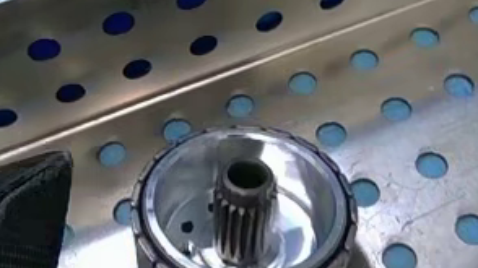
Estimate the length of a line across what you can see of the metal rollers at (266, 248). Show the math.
True size ≈ 3.2 cm
Endpoints: (137, 248), (350, 248)
Size in the image = 350 − 137 = 213 px
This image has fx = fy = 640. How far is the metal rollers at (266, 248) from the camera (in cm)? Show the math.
Distance = focal length × true size ÷ size in the image = 640 × 3.2 ÷ 213 = 9.6 cm
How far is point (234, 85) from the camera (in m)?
0.140
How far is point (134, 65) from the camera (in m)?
0.133
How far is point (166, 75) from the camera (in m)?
0.137
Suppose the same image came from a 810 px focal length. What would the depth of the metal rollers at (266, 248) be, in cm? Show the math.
Distance = focal length × true size ÷ size in the image = 810 × 3.2 ÷ 213 = 12.2 cm
